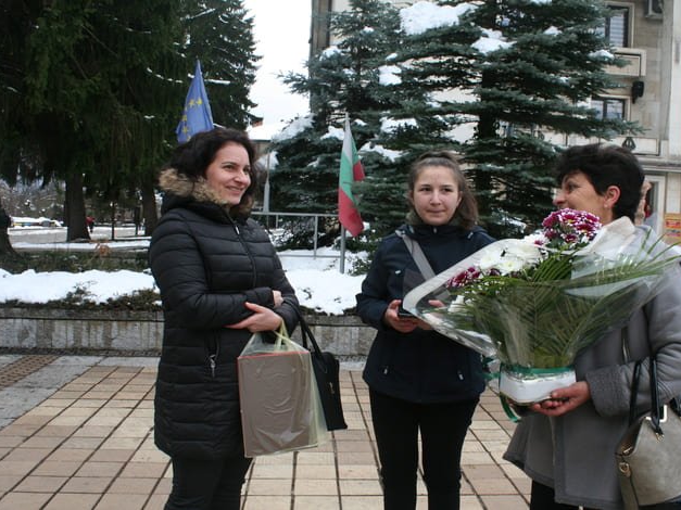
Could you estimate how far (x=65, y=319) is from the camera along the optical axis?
24.3 ft

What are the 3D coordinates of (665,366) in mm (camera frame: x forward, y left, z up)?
(1968, -983, -337)

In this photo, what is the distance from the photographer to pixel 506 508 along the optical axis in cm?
366

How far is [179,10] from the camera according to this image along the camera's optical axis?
11417 millimetres

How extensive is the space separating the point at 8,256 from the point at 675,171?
25.4m

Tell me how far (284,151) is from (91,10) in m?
6.57

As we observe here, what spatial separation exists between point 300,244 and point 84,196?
1652 cm

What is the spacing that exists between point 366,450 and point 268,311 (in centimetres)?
230

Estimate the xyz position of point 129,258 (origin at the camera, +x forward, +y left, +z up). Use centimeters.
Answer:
(1337, 419, -8)

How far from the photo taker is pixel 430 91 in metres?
10.5

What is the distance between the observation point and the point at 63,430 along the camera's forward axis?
4.90 m

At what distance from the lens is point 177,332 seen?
257 cm

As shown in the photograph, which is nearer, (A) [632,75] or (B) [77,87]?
(B) [77,87]

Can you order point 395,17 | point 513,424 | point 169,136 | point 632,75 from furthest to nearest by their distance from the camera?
1. point 632,75
2. point 395,17
3. point 169,136
4. point 513,424

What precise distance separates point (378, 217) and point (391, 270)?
7.55 metres

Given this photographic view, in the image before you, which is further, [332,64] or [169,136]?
[332,64]

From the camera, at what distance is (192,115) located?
9759 mm

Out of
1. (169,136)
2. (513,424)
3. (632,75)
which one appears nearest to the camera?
(513,424)

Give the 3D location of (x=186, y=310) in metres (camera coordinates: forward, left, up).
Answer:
(2.48, 0.57, -0.21)

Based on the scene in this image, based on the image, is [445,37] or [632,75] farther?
[632,75]

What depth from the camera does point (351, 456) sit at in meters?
4.49

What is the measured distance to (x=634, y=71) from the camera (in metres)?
27.5

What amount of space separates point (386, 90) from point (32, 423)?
800 cm
